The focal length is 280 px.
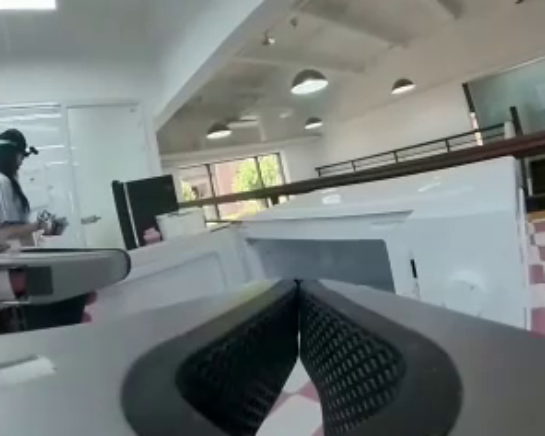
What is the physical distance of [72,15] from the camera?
7.739ft

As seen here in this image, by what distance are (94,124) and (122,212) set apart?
211.1 centimetres

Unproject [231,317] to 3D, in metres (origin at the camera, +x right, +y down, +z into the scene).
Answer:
(-0.013, 0.032, 0.090)

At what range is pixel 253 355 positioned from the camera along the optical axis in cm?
9.1

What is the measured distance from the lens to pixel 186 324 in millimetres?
85

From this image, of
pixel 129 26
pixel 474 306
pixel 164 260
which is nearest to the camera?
pixel 474 306

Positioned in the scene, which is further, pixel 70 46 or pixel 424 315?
pixel 70 46

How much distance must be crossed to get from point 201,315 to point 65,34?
401.1 centimetres

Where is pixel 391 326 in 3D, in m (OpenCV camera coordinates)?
(0.034, 0.033, 0.079)

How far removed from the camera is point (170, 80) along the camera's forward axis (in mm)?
2654

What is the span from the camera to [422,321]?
0.256 ft

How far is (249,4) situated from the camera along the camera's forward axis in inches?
56.33

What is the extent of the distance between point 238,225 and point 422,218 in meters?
0.34

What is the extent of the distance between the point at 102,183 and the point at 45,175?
0.64 meters

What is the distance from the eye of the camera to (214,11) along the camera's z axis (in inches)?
68.34

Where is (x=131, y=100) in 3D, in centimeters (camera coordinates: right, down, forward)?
(-175.9, -134.4, 301.6)

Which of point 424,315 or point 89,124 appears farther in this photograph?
point 89,124

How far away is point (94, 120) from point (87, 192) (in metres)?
0.83

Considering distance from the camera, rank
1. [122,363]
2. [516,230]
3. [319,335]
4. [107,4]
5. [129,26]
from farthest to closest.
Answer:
[129,26] > [107,4] > [516,230] > [319,335] > [122,363]

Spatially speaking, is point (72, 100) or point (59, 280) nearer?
point (59, 280)

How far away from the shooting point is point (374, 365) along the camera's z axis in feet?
0.25

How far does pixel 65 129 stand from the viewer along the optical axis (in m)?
2.69

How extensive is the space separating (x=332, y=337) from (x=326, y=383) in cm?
2.1
